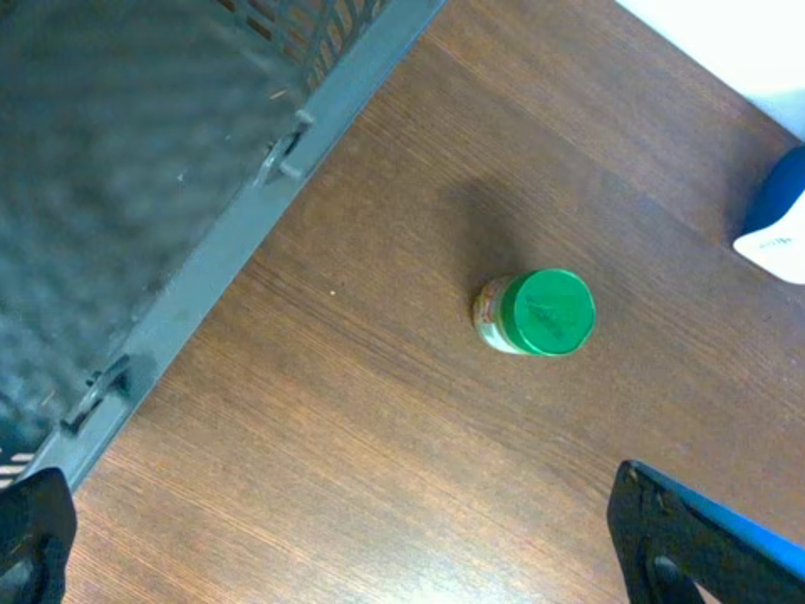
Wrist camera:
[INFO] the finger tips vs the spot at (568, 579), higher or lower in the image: higher
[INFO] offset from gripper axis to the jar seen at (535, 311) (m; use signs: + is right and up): [0.14, -0.11]
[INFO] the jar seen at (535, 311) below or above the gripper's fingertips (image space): above
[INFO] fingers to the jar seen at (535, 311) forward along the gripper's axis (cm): 29
